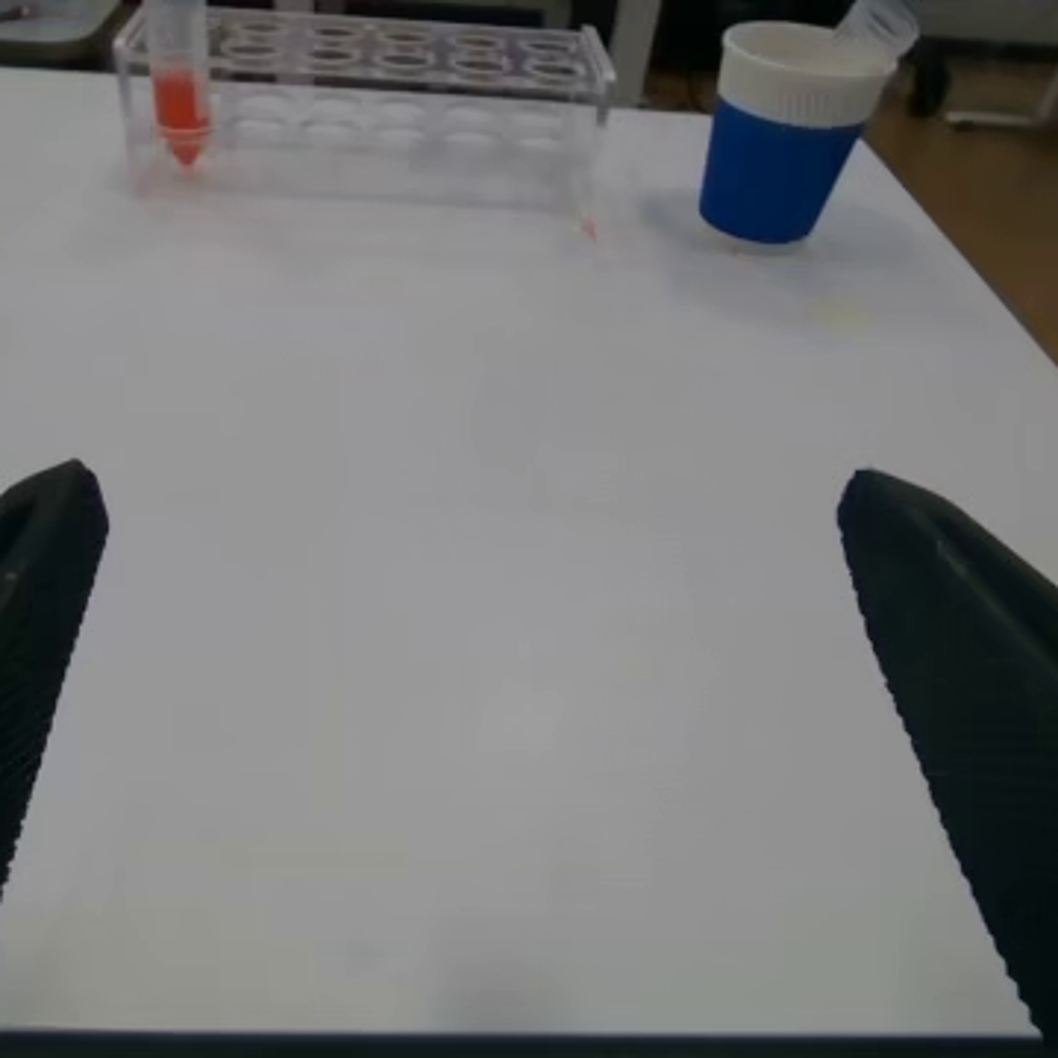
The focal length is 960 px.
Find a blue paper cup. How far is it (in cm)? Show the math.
Pixel: (803, 74)
Endpoints: (711, 124), (853, 145)
Span in the image = √((853 − 711)² + (145 − 124)²) = 144 px
Actual span ≈ 6.6 cm
Depth = focal length × actual span ÷ span in the image = 960 × 6.6 ÷ 144 = 44.0 cm
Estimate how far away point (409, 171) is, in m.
0.511
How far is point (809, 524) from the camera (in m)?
0.346
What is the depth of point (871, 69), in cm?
42.4
